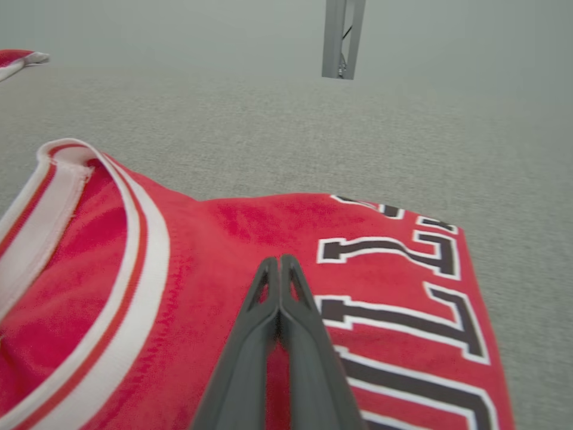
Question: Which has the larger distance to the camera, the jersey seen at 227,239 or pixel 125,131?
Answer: pixel 125,131

